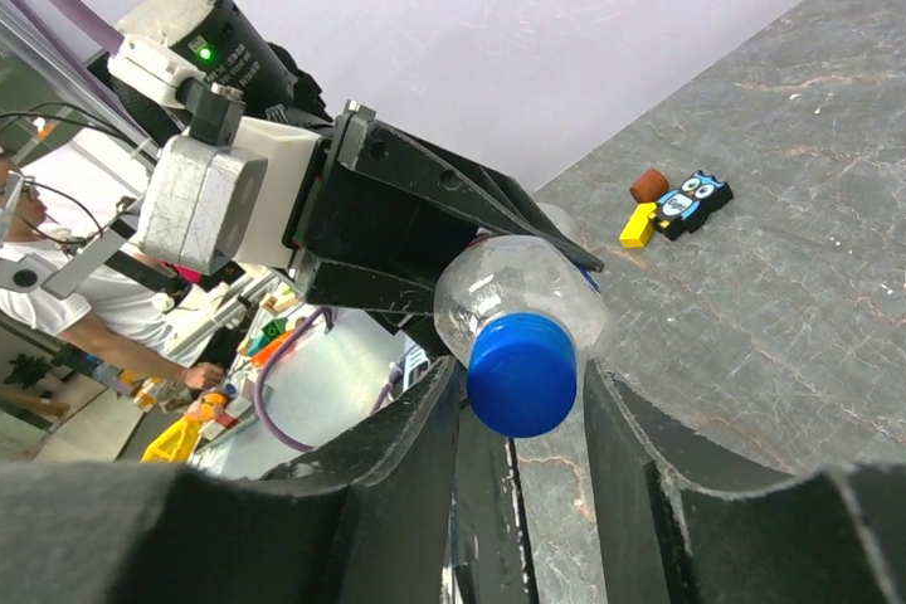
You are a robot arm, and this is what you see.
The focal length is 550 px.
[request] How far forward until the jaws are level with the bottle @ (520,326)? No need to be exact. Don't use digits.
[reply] seven millimetres
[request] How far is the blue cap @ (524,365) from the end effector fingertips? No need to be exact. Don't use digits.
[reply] eight millimetres
